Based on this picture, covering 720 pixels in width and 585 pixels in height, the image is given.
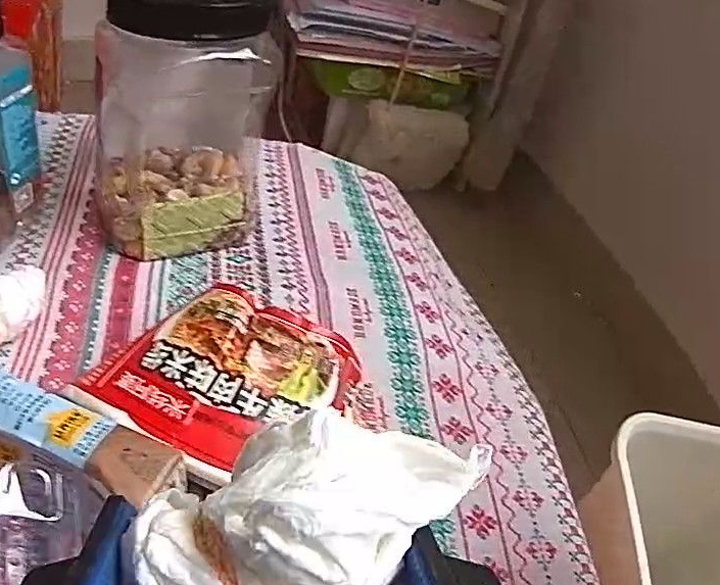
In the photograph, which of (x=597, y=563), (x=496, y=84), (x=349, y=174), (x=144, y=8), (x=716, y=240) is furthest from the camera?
(x=496, y=84)

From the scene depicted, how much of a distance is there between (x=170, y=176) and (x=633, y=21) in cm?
80.3

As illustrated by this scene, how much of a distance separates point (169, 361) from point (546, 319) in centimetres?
71.3

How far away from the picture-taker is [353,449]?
10.6 centimetres

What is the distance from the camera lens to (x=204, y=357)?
26.2 cm

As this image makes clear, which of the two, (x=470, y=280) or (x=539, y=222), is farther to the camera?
(x=539, y=222)

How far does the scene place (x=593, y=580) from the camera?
28.2 cm

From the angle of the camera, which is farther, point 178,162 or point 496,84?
point 496,84

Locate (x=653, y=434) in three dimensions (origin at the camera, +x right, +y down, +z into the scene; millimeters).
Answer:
(197, 88, 378)

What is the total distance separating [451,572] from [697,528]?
0.47 metres

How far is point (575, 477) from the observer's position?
678 mm

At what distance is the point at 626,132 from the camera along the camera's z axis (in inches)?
34.34

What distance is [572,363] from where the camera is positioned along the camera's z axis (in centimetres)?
82.5

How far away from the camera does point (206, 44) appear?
0.31 meters

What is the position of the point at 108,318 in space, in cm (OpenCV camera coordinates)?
(-14.2, 1.3, 33.6)

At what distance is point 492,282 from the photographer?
3.000 ft

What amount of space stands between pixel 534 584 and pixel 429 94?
2.629 feet

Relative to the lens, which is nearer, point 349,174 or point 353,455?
point 353,455

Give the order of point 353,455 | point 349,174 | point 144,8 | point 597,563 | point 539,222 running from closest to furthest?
point 353,455 < point 144,8 < point 597,563 < point 349,174 < point 539,222

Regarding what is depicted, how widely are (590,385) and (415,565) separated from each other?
2.533 ft

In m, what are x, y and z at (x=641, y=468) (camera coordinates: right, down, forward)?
(0.200, 0.115, 0.394)

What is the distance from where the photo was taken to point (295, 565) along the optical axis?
9.1 cm

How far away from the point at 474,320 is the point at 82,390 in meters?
0.27
